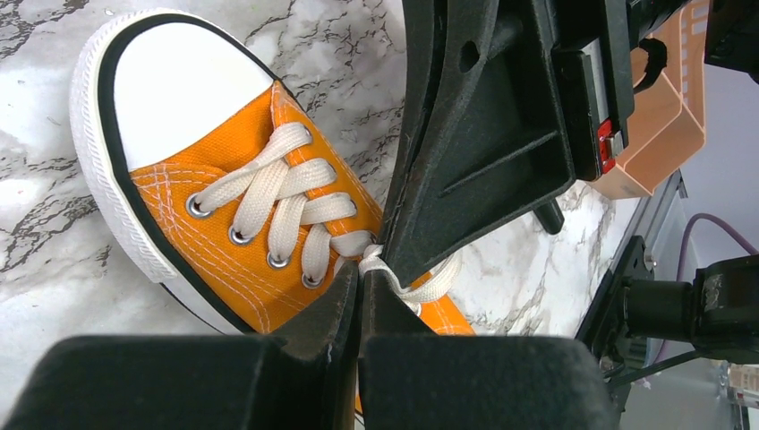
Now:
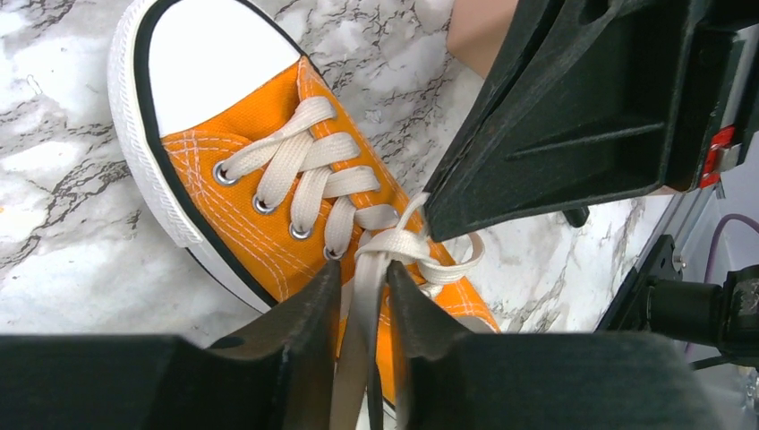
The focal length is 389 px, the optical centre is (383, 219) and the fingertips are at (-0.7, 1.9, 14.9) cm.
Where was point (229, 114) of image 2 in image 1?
[201, 144]
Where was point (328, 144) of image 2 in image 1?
[303, 171]
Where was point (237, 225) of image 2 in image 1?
[213, 258]
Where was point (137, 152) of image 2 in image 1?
[104, 188]
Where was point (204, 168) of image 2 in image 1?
[177, 202]
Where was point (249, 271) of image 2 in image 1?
[227, 304]
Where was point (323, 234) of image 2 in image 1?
[300, 261]
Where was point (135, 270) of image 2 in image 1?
[107, 310]
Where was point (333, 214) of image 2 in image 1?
[309, 241]
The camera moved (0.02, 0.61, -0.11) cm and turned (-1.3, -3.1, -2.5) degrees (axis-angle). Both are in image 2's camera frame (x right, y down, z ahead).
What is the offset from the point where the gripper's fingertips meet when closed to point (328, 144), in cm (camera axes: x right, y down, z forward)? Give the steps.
Match in image 1: (303, 171)
Lens distortion: small
Without the rotation = (303, 171) rotated by (1.3, 3.1, 2.5) degrees = (327, 160)
Parallax in y = 160 - 144 = 16 px
Pixels from centre = 160 - 219 = -59 px
Depth = (focal length * move down - pixels from centre * move ahead) / parallax = (389 * 0.61 - (-59) * (-0.11)) / 16 = (237.29 - 6.49) / 16 = 230.8 / 16 = 14.4 cm
Right of the camera = (x - centre x) * depth / focal length = (328 - 383) * 14.4 / 389 = -2.0 cm
Down from the camera = (y - centre y) * depth / focal length = (144 - 219) * 14.4 / 389 = -2.8 cm
From the fingertips = (right, down, depth) - fingertips = (-2.0, -2.8, 14.4) - (-0.7, 1.9, 14.9) = (-1.3, -4.7, -0.5) cm
If I closed now, would that point be between the fingertips? no
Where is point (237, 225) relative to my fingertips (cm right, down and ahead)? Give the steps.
Match in image 1: (213, 258)
Lens distortion: small
Without the rotation = (213, 258) rotated by (1.3, 3.1, 2.5) degrees = (236, 242)
Parallax in y = 242 - 225 = 17 px
Pixels from centre = 242 - 219 = 23 px
Depth = (focal length * move down - pixels from centre * move ahead) / parallax = (389 * 0.61 - 23 * (-0.11)) / 17 = (237.29 - (-2.53)) / 17 = 239.82 / 17 = 14.1 cm
Right of the camera = (x - centre x) * depth / focal length = (237 - 383) * 14.1 / 389 = -5.3 cm
Down from the camera = (y - centre y) * depth / focal length = (225 - 219) * 14.1 / 389 = 0.2 cm
From the fingertips = (right, down, depth) - fingertips = (-5.3, 0.2, 14.1) - (-0.7, 1.9, 14.9) = (-4.6, -1.7, -0.8) cm
If I closed now, would that point be between the fingertips? maybe
